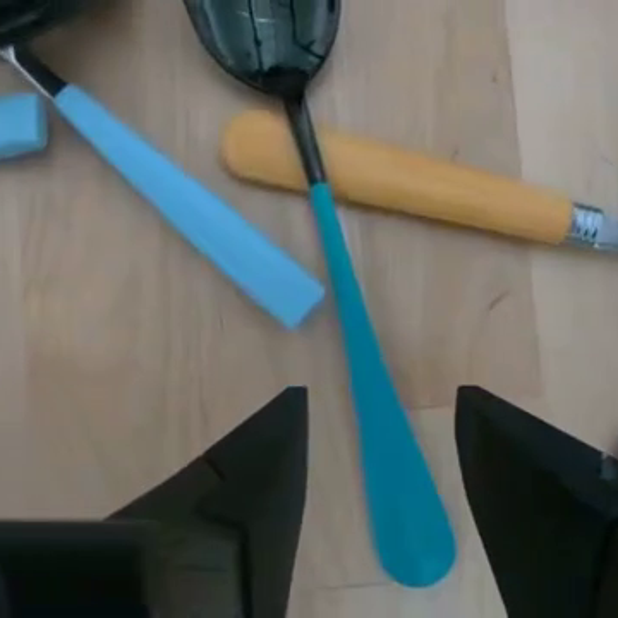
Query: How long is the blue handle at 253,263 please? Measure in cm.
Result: roughly 8.7 cm
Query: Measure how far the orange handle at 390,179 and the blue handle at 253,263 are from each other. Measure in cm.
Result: roughly 4.3 cm
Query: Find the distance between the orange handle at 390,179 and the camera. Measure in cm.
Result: roughly 14.7 cm
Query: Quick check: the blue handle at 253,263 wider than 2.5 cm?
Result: no
